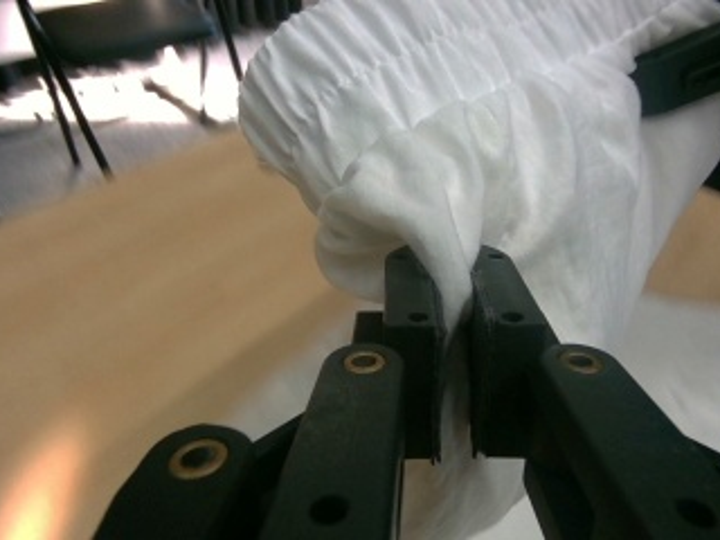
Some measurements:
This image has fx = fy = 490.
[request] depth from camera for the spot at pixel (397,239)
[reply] The depth is 106 millimeters.
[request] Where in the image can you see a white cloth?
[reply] (507,147)
